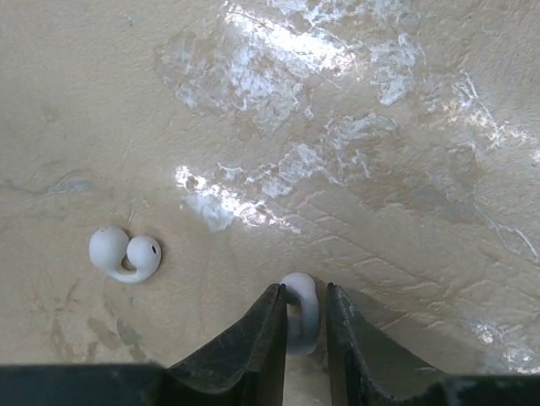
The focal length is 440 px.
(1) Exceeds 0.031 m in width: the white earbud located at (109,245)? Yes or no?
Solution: no
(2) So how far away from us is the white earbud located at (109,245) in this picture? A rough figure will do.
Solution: It's roughly 17 cm from the lens.
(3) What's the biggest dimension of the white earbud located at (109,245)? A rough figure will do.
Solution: I'd put the white earbud located at (109,245) at 3 cm.
